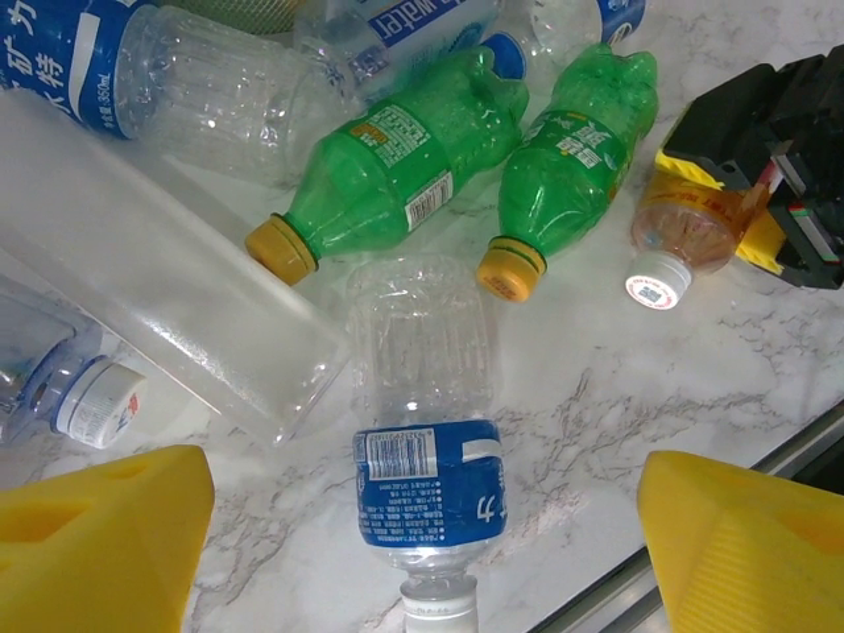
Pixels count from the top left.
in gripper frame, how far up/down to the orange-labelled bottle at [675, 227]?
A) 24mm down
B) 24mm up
A) 24mm down

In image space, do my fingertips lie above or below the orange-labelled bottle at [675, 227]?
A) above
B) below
B) below

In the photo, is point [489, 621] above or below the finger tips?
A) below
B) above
A) below

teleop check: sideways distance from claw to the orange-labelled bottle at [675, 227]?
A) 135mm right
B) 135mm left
A) 135mm right

